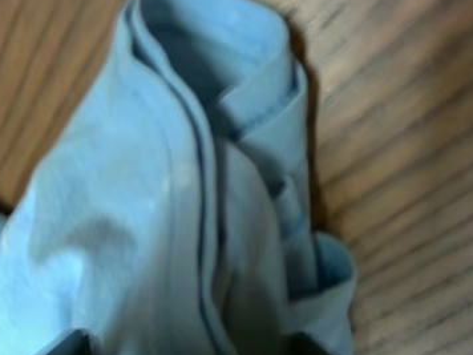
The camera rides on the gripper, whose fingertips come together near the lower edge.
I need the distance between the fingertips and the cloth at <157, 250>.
2.4 centimetres

